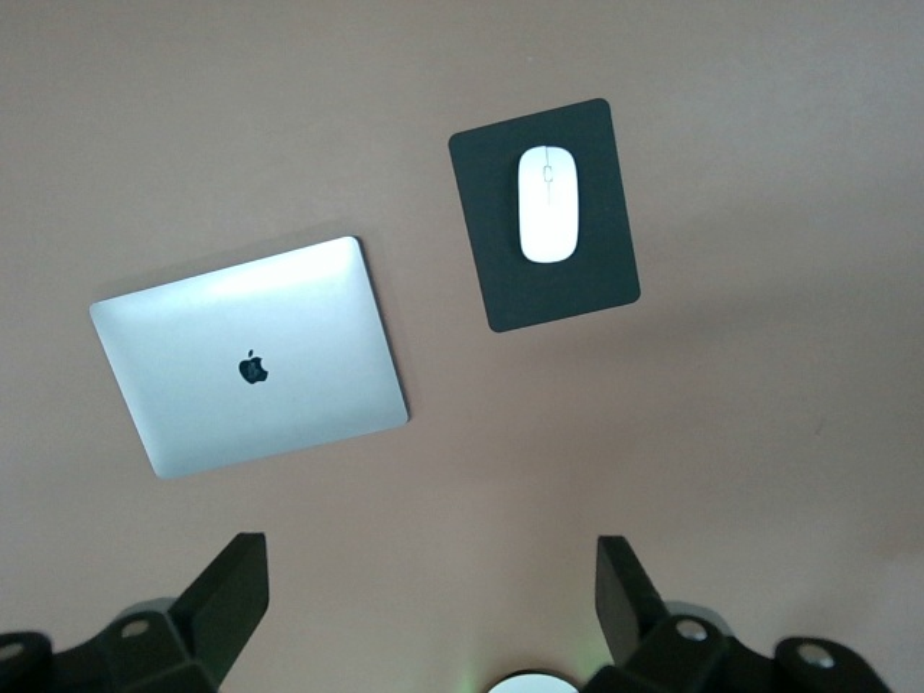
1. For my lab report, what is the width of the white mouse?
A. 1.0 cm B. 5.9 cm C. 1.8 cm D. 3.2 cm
B
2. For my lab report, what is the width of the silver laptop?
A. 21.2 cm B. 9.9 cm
A
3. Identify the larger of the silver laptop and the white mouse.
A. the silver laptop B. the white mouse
A
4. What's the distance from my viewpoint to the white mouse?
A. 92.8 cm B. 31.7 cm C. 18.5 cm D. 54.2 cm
D
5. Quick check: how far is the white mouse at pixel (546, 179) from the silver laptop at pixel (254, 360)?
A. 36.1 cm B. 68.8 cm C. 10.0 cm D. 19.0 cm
A
